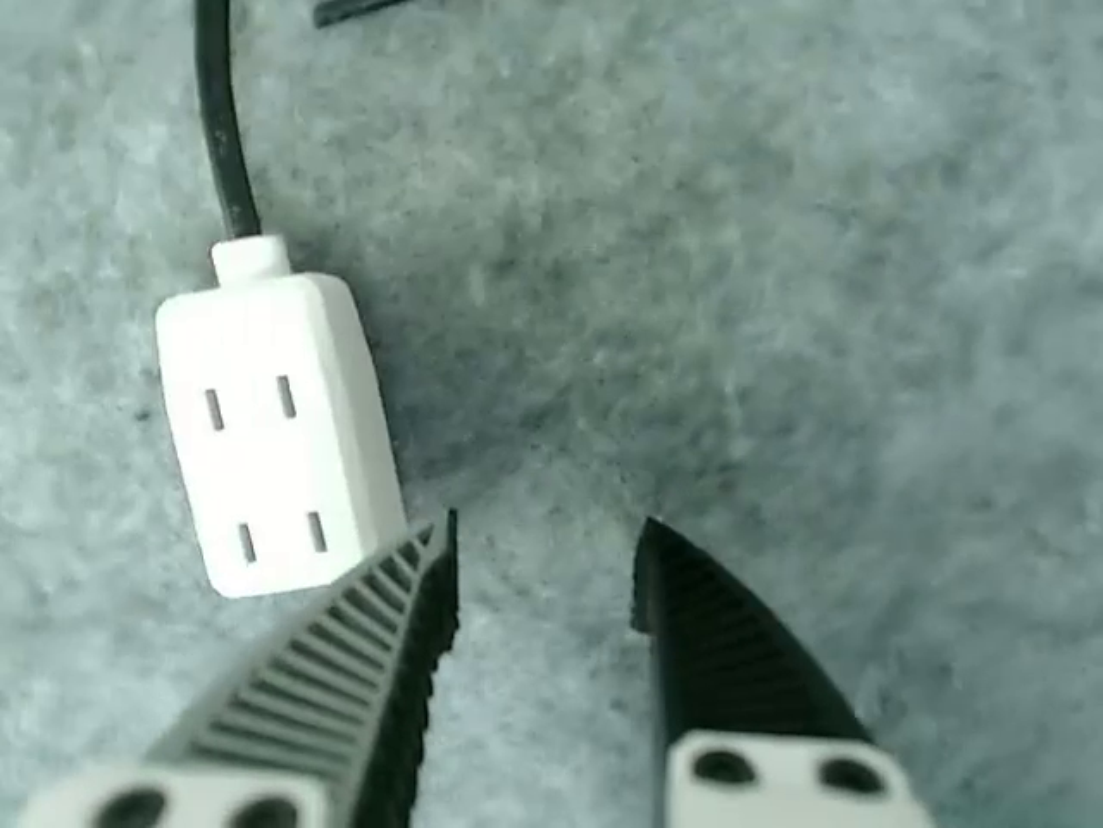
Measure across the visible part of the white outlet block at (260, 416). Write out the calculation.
True span ≈ 3.3 cm
Edges: (172, 437), (378, 389)
Span in pixels = √((378 - 172)² + (437 - 389)²) = 212 px
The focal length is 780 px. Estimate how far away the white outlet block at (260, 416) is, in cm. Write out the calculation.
Distance = focal length · true span / span in pixels = 780 · 3.3 / 212 = 12.1 cm
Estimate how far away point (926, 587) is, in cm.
13.0
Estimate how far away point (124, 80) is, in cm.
13.7
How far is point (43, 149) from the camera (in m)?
0.142
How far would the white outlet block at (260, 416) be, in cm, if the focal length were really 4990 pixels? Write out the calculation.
Distance = focal length · true span / span in pixels = 4990 · 3.3 / 212 = 77.7 cm
